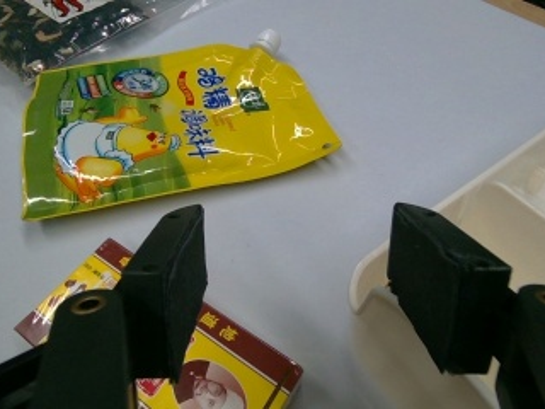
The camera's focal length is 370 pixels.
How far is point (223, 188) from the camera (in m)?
0.244
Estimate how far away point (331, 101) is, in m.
0.293
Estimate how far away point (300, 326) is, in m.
0.188
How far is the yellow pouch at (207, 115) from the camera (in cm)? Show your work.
Real size ≈ 20.1 cm
Edge pixels: (24, 148), (311, 97)
Size in the image = √((311 − 24)² + (148 − 97)²) = 291 px
Distance = focal length × real size / size in the image = 370 × 20.1 / 291 = 25.6 cm
